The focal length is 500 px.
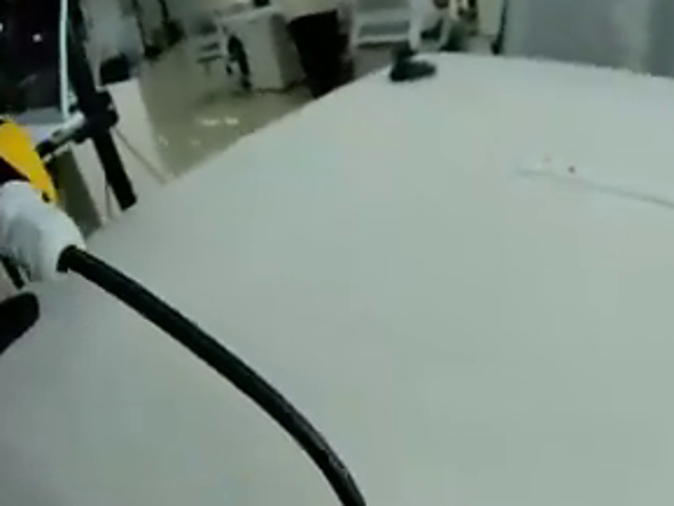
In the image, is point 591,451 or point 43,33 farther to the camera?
point 43,33

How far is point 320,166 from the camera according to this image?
0.630m

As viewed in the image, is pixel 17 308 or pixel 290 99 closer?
pixel 17 308

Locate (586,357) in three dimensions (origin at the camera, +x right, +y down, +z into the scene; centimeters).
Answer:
(16.3, 6.7, 28.9)

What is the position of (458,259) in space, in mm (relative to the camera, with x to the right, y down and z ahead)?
(102, 5, 408)

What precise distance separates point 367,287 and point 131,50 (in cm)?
574.3

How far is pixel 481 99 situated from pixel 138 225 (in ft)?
1.877

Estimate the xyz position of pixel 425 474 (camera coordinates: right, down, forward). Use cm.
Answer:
(4.7, 12.0, 24.6)

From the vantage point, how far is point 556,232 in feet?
1.366

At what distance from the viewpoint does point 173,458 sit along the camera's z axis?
0.932ft

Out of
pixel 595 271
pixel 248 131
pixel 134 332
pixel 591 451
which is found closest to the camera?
pixel 591 451

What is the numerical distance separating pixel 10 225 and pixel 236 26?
444.3 cm

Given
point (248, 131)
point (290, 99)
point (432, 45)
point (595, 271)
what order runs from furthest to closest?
point (290, 99) → point (248, 131) → point (432, 45) → point (595, 271)

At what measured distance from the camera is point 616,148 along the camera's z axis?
1.827 ft

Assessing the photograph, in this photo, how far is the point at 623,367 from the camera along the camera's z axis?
0.901ft

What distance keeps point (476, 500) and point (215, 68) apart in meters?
4.796

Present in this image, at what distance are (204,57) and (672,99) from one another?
4.475 metres

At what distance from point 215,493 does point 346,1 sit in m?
3.406

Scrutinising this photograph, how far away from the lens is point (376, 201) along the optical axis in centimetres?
52.0

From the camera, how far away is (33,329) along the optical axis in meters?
0.442

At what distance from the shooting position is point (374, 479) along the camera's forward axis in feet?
0.817

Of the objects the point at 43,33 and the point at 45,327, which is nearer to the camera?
the point at 45,327

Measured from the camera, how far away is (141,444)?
298mm
